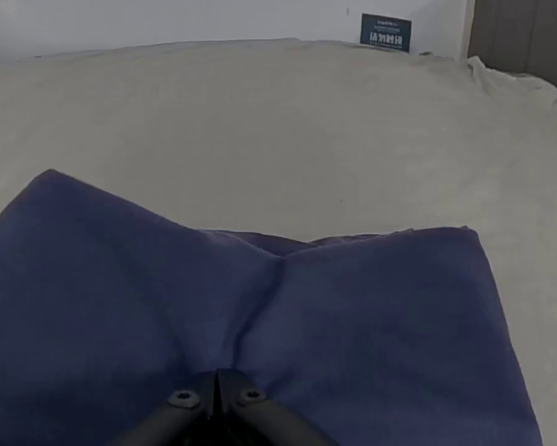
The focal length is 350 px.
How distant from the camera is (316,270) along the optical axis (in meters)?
0.13

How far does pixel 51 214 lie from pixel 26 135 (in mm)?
264

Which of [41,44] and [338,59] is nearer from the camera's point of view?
[338,59]

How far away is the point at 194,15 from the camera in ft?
3.15

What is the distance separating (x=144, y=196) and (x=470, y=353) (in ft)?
0.68

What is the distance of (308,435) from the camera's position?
0.07 metres

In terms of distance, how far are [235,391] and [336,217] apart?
15.1 cm

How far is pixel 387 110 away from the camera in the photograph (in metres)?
0.41

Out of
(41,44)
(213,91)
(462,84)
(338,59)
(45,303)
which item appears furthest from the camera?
(41,44)

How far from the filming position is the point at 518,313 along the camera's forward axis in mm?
167

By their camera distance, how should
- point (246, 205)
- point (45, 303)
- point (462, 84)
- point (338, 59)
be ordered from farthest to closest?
1. point (338, 59)
2. point (462, 84)
3. point (246, 205)
4. point (45, 303)

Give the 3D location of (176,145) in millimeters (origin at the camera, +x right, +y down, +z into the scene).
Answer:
(-87, -67, 286)

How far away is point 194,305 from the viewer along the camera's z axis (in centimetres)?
12.1

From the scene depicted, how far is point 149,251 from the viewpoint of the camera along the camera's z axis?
125mm

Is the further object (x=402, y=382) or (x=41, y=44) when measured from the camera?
(x=41, y=44)

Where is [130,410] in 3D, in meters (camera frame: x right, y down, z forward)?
(-0.048, 0.064, 0.100)

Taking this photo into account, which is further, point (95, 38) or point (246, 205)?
point (95, 38)

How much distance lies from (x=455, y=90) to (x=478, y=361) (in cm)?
56.1

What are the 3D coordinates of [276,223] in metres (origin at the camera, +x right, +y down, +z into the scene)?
(-0.001, 0.000, 0.212)

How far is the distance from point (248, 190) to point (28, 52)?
126.8 centimetres

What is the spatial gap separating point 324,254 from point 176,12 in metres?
1.11

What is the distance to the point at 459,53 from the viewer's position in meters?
1.07

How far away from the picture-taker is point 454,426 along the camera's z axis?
10.1 centimetres
